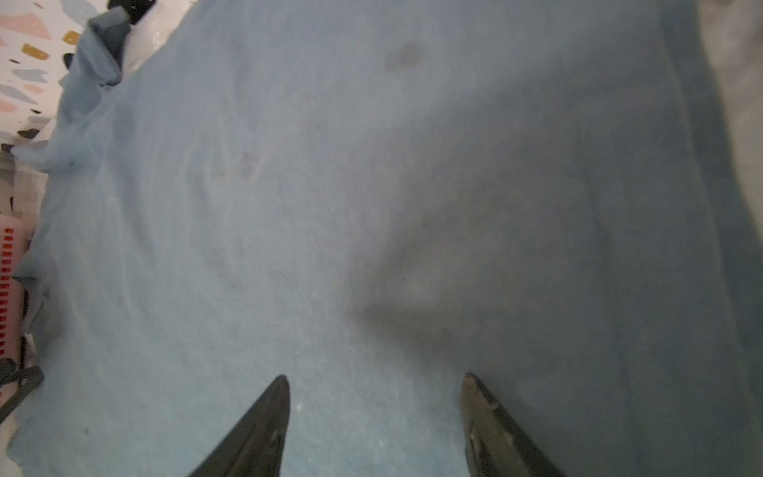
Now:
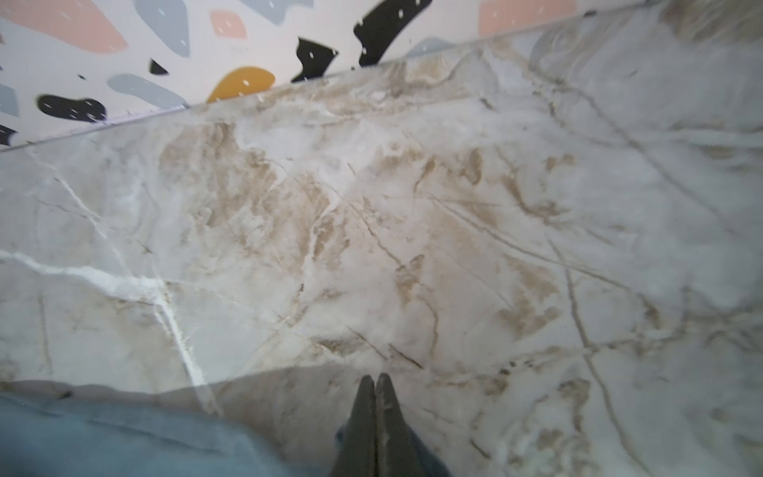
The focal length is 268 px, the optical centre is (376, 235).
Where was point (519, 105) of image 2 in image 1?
out of view
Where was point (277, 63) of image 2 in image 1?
out of view
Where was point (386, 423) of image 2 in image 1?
on the gripper
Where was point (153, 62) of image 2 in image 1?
out of view
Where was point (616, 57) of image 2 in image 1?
out of view
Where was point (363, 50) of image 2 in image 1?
out of view
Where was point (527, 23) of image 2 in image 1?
out of view
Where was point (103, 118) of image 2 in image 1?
out of view
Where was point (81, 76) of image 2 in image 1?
out of view
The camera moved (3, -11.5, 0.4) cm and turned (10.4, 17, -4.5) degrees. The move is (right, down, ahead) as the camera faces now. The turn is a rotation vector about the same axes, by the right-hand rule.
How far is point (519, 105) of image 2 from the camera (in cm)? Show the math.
Match in image 1: out of view, so can't triangulate
Estimated depth: about 13.5 cm
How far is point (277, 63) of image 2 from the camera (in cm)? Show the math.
Match in image 1: out of view, so can't triangulate
Estimated depth: about 18.1 cm
